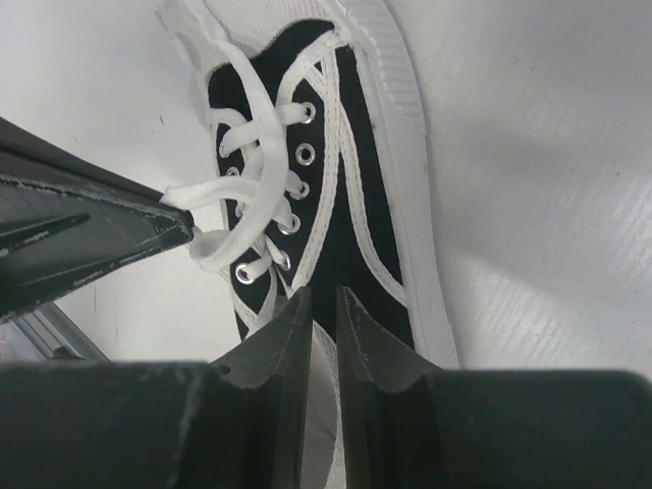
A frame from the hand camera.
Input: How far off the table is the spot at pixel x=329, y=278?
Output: 5.8 cm
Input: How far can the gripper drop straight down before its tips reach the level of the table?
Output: 6.2 cm
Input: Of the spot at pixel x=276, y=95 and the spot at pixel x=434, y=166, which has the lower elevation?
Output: The spot at pixel x=434, y=166
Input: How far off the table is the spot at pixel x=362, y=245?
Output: 4.9 cm
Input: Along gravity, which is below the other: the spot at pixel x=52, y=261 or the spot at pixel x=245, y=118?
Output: The spot at pixel x=245, y=118
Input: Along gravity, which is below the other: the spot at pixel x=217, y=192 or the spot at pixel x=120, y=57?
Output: The spot at pixel x=120, y=57
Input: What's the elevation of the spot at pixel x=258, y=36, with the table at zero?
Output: 3.9 cm
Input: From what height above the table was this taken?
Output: 17.6 cm
